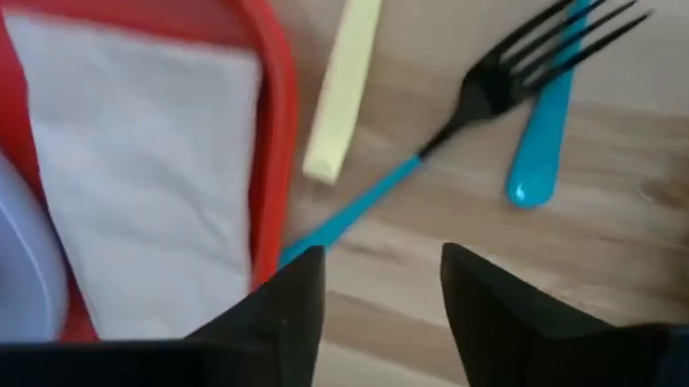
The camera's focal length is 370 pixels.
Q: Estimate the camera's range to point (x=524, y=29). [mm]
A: 148 millimetres.
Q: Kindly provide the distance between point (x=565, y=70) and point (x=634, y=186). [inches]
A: 2.5 inches.
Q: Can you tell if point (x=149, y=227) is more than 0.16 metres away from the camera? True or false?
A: True.
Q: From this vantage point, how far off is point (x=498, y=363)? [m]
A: 0.071 metres.
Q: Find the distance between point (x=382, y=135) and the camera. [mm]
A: 180 millimetres.
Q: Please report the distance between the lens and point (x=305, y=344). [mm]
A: 76 millimetres.
